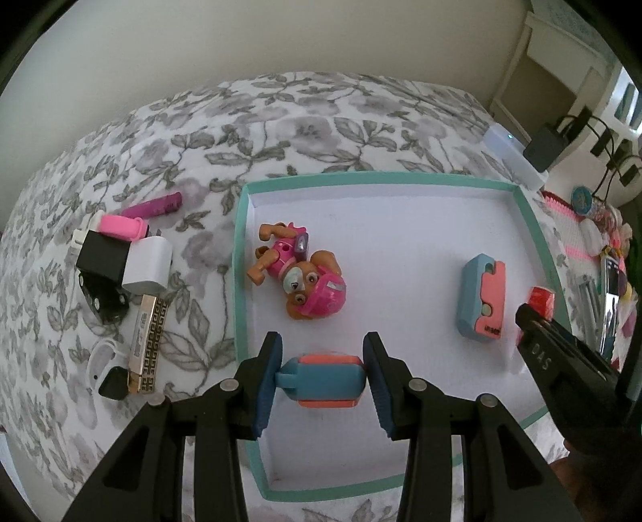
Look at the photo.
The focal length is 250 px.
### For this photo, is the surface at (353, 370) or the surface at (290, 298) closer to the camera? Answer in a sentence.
Weighing the surface at (353, 370) against the surface at (290, 298) for camera distance, the nearer is the surface at (353, 370).

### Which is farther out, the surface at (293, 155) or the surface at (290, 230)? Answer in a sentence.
Measured from the camera, the farther of the surface at (293, 155) and the surface at (290, 230) is the surface at (293, 155).

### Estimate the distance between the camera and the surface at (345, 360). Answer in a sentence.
The distance from the camera to the surface at (345, 360) comes out to 0.100 m.

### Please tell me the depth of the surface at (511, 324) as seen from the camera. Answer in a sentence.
The distance from the camera to the surface at (511, 324) is 0.174 m.

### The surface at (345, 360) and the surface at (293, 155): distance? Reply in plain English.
Straight-line distance, the surface at (345, 360) to the surface at (293, 155): 0.217 m.

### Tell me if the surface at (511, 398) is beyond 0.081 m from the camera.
yes

